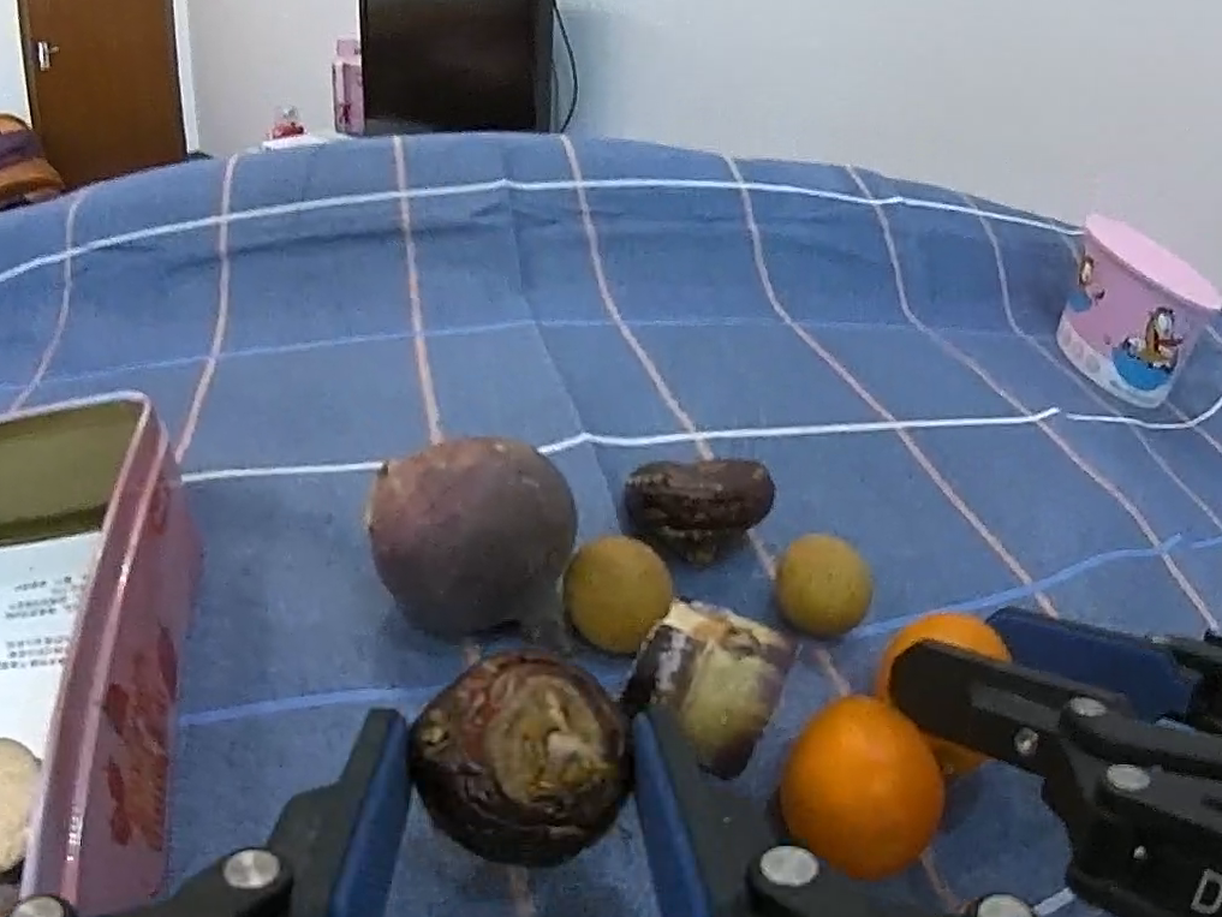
1. Can the hand, opened 6 centimetres, get around the dark brown round fruit @ column 517, row 760? Return a boolean.
True
2. Can you tell me which is farther away, the pink tin @ column 1125, row 293 or the dark brown round fruit @ column 517, row 760?
pink tin
